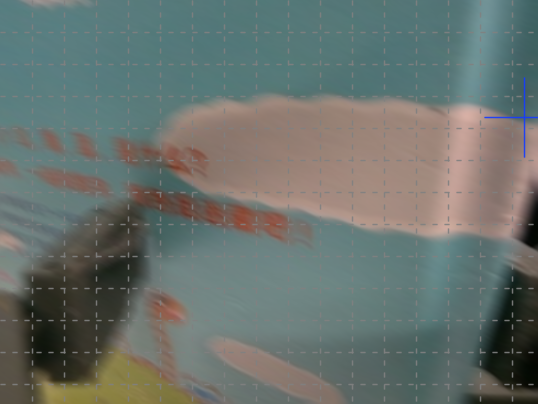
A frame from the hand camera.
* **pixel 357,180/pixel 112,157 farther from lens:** Pixel 112,157
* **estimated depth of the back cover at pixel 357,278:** 7.4 cm
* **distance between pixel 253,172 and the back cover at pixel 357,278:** 3.0 cm
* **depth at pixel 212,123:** 7.5 cm
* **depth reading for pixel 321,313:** 8.2 cm
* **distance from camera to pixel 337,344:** 8.3 cm
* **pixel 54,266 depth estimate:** 6.5 cm
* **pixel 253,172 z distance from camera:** 7.5 cm
